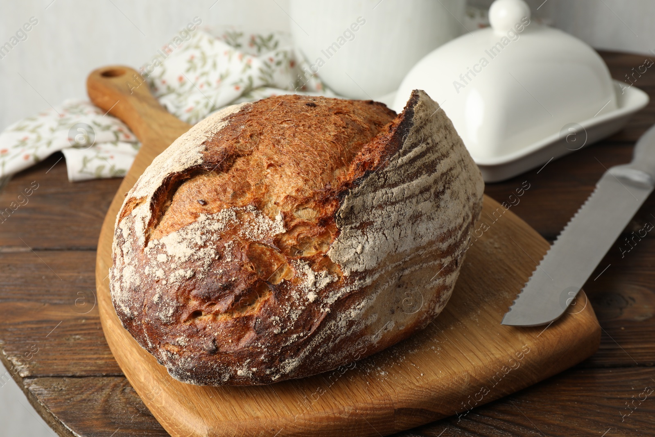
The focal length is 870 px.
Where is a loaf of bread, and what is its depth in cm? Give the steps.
Location: (293, 237)
Edge pixels: (115, 305), (477, 169)
Span in pixels = √((477 − 115)² + (305 − 169)²) = 387 px
True span ≈ 20.8 cm
Distance = focal length × true span / span in pixels = 870 × 20.8 / 387 = 46.8 cm
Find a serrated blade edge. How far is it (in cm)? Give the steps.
Location: (576, 252)
Edge pixels: (520, 324), (629, 185)
Span in pixels = √((629 − 520)² + (324 − 185)²) = 177 px
True span ≈ 11.1 cm
Distance = focal length × true span / span in pixels = 870 × 11.1 / 177 = 54.6 cm
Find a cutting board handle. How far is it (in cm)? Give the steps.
Location: (134, 105)
Edge pixels: (93, 71), (174, 139)
Span in pixels = √((174 − 93)² + (139 − 71)²) = 106 px
True span ≈ 8.9 cm
Distance = focal length × true span / span in pixels = 870 × 8.9 / 106 = 73.0 cm
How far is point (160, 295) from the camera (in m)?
0.45
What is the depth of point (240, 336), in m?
0.46
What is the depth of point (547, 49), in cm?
66.1
